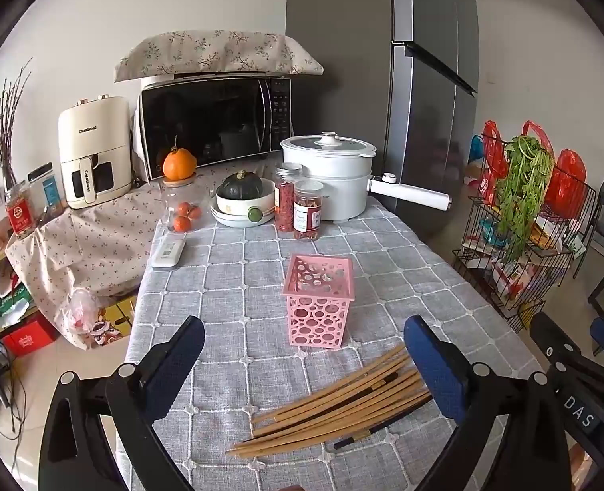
Query: Give me the depth of the point at x=286, y=195.
Options: 1.878 meters | 3.635 meters | 0.502 meters | 0.971 meters
Result: 0.502 meters
Query: Work out which of the point at x=291, y=304 and the point at x=238, y=289 is closer to the camera.
Options: the point at x=238, y=289 | the point at x=291, y=304
Result: the point at x=291, y=304
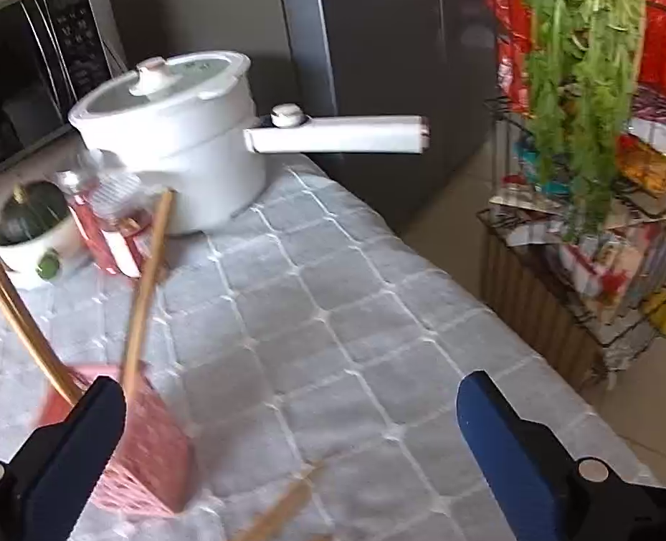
Query: Give me the depth of the point at x=231, y=332.
Options: 0.892 meters | 4.263 meters | 1.950 meters | 0.408 meters
Result: 0.408 meters
Query: Work out which of the point at x=135, y=363 and the point at x=394, y=135 is closer to the camera.
Options: the point at x=135, y=363 | the point at x=394, y=135
Result: the point at x=135, y=363
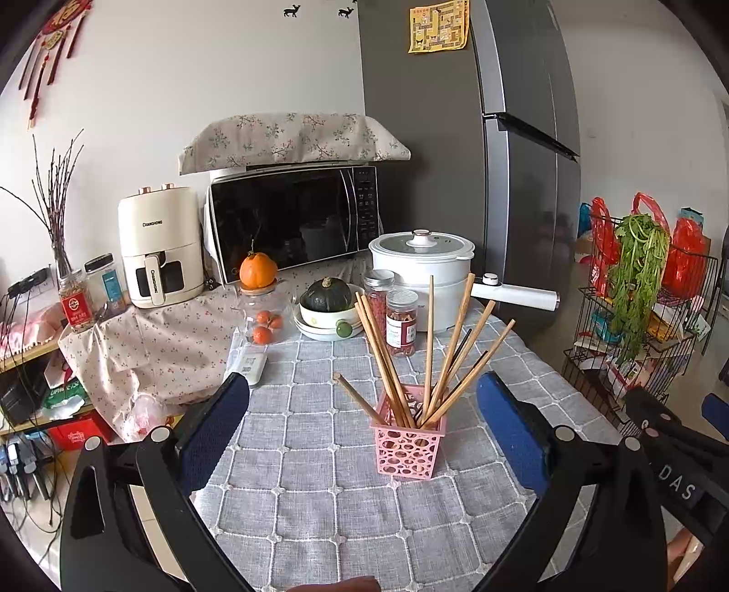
Query: Give me the depth of the point at x=503, y=178.
Options: 0.303 meters | 0.597 meters | 1.174 meters | 0.154 meters
Result: 0.597 meters
Query: Work out which of the point at x=510, y=341 and the point at x=171, y=435 is closer to the camera.
Options: the point at x=171, y=435 | the point at x=510, y=341
Result: the point at x=171, y=435
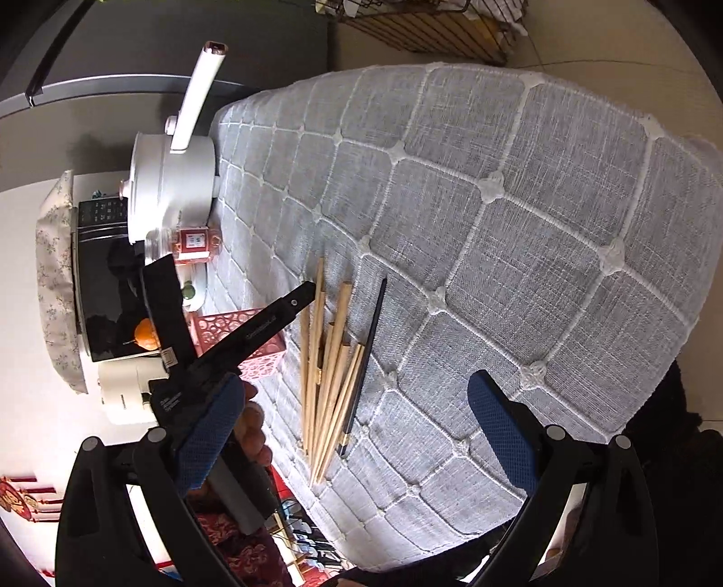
Query: Give me the depth of the point at x=520, y=170.
Options: 0.240 meters | 0.110 meters
Result: 0.110 meters
Query: Work out which of the point at x=350, y=425 and the point at x=155, y=248 is closer to the camera.
Options: the point at x=155, y=248 | the point at x=350, y=425
Result: the point at x=350, y=425
